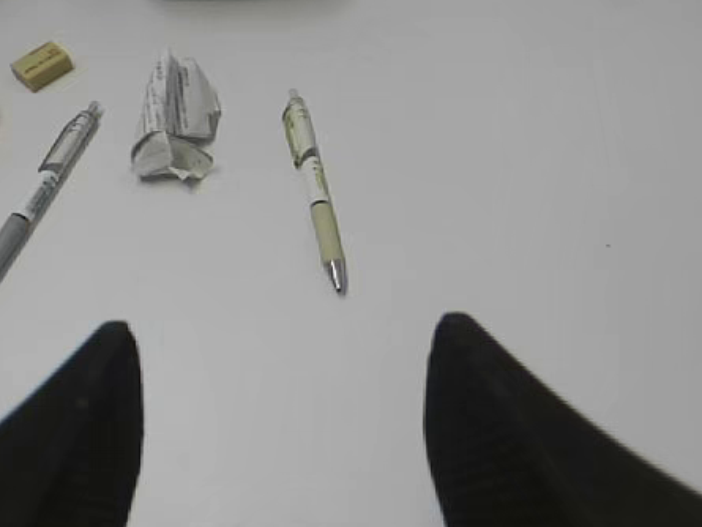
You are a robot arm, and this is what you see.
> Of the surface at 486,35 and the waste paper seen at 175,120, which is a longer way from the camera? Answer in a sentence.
Checking the surface at 486,35 against the waste paper seen at 175,120, the farther from the camera turns out to be the surface at 486,35.
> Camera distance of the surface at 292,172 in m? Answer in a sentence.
The surface at 292,172 lies at roughly 0.438 m from the camera.
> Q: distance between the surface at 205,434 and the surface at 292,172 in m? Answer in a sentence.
The surface at 292,172 lies at a distance from the surface at 205,434 of about 0.159 m.
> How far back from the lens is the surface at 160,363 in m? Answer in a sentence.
In this image, the depth of the surface at 160,363 is roughly 0.371 m.
